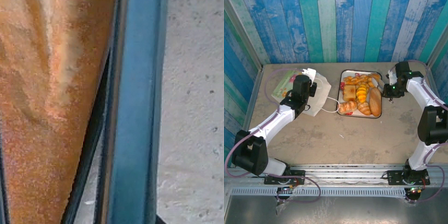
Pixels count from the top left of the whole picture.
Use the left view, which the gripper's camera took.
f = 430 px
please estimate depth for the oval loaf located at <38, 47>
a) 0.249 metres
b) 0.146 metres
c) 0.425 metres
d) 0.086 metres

b

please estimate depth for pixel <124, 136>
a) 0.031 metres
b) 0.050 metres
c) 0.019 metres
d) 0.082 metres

d

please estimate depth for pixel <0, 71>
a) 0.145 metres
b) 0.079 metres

a

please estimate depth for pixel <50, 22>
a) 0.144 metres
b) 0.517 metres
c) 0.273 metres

a

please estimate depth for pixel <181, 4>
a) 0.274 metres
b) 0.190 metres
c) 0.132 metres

b

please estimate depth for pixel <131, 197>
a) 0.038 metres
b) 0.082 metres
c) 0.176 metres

b

